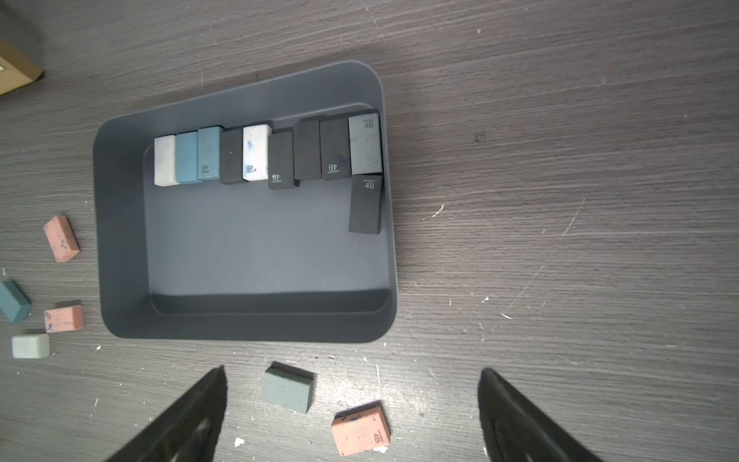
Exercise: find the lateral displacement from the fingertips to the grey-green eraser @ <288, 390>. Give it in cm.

Roughly 6.2 cm left.

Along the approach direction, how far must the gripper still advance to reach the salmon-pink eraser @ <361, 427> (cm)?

The salmon-pink eraser @ <361, 427>: 6.1 cm.

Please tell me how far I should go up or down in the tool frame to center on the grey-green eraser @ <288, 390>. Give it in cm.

Move the gripper 13.1 cm down.

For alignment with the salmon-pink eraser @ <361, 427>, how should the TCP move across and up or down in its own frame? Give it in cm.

Move 0.2 cm right and 14.1 cm down.

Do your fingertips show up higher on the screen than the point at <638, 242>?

No.

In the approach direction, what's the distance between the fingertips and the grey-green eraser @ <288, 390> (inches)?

Looks like 3.3 in.

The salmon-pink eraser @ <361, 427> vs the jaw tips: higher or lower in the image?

In the image, the salmon-pink eraser @ <361, 427> appears lower than the jaw tips.

